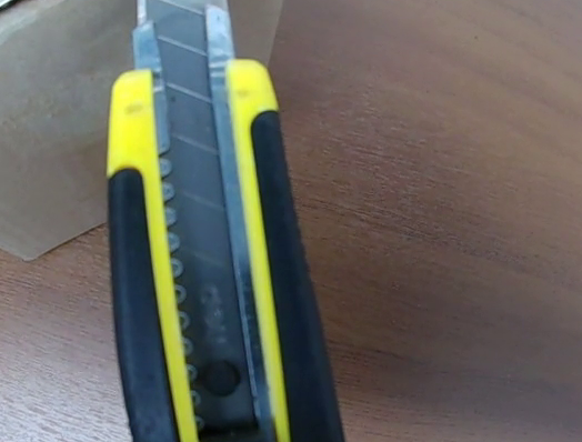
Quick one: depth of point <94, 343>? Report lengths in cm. Its depth is about 21.4 cm.
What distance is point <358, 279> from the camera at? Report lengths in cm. 24.1 cm, roughly.
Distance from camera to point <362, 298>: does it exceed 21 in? No.
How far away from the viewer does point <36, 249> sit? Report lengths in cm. 20.3 cm, roughly.
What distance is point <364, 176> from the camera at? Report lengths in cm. About 25.5 cm.
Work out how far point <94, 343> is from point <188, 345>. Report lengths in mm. roughly 174 mm
